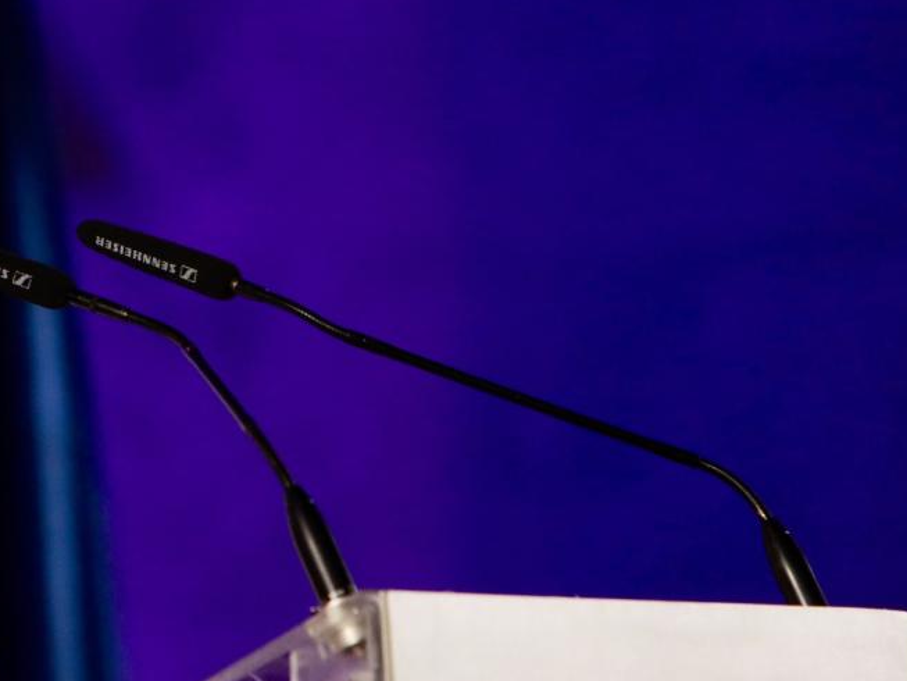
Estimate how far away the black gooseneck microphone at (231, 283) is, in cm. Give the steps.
Opposite edges: (83, 221), (823, 593)
Real size across the view ≈ 33.0 cm
Size in the image = √((823 - 83)² + (593 - 221)²) = 828 px
Focal length ≈ 11270 px
Distance = focal length · real size / size in the image = 11270 · 33.0 / 828 = 449.2 cm
